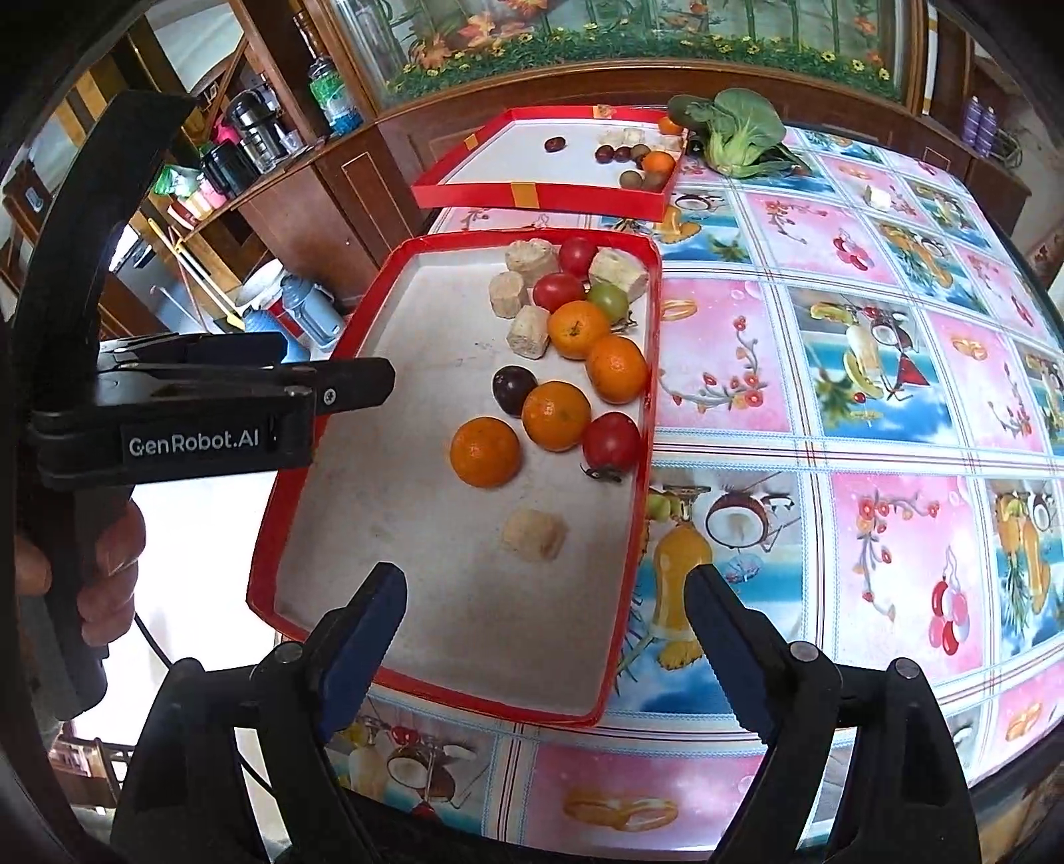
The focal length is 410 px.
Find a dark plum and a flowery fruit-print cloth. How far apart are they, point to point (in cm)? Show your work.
Dark plum: at (514, 391), depth ≈ 21.9 cm
Flowery fruit-print cloth: at (865, 333), depth ≈ 21.8 cm
Gap across the image ≈ 25.5 cm
Depth gap = 21.9 - 21.8 = 0.1 cm
Distance = √(gap across the image² + depth gap²) = √(25.5² + 0.1²) = 25.5 cm
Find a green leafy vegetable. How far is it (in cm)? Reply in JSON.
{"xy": [739, 133], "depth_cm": 27.8}
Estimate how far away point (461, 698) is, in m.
0.155
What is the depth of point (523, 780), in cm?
15.4
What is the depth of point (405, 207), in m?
1.231
